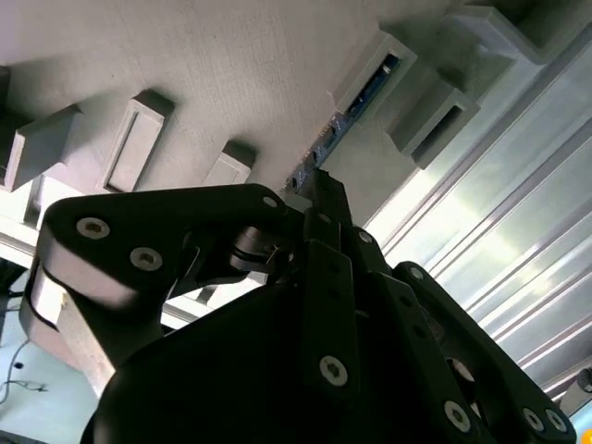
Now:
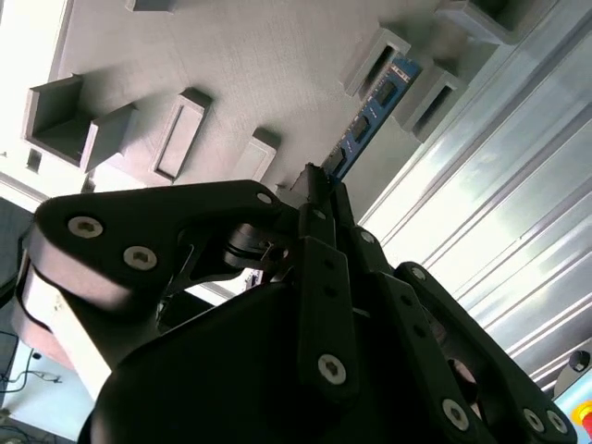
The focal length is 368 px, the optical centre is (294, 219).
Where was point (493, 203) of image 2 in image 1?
[499, 215]
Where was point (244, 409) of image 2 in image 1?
on the gripper
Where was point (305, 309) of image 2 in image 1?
on the gripper
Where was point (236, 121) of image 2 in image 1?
[200, 134]
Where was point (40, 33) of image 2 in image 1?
out of view
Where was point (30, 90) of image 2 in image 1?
out of view
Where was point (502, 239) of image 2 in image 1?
[508, 253]
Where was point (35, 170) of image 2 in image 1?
out of view
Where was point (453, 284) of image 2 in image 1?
hidden
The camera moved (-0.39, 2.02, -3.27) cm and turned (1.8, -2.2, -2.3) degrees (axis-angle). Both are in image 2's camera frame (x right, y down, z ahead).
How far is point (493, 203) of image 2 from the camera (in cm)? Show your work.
Match in image 1: (499, 215)
Lens distortion: small
Corrected for the turn = (499, 215) rotated by (-1.8, 2.2, 2.3) degrees = (518, 235)
Disparity in y = 235 - 203 = 32 px
Pixels from centre = 235 - 219 = 16 px
Depth = (focal length · move down - pixels from centre · move ahead) / disparity = (368 · 2.02 - 16 · (-3.27)) / 32 = (743.36 - (-52.32)) / 32 = 795.68 / 32 = 24.9 cm
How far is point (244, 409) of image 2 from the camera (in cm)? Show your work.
Match in image 1: it moves with the camera, so can't triangulate
Estimated depth ≈ 6.0 cm
